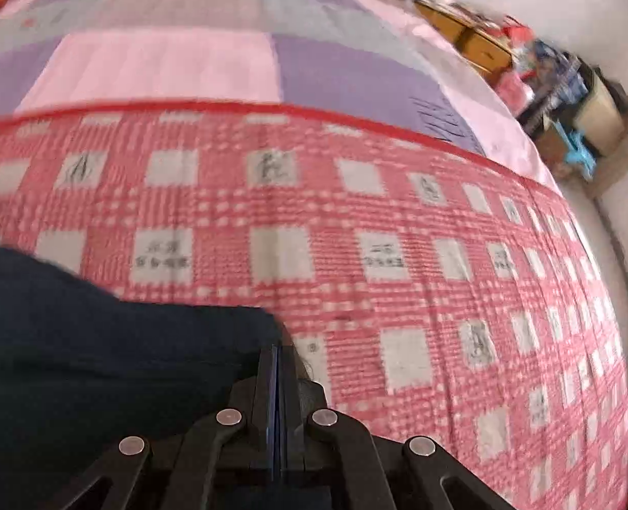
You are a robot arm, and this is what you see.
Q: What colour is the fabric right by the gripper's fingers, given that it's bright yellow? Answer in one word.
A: Dark
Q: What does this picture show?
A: A dark gripper is over a dark piece of fabric lying on patterned bedding, with a cluttered pile of things in the far corner of the room.
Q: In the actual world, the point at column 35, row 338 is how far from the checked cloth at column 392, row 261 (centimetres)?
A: 21.1cm
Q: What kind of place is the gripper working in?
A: It is working over a bed in a room.
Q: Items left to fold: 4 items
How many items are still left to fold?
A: 4 items
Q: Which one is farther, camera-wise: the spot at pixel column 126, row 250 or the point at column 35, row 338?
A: the spot at pixel column 126, row 250
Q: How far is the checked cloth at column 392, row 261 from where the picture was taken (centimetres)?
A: 20.0cm
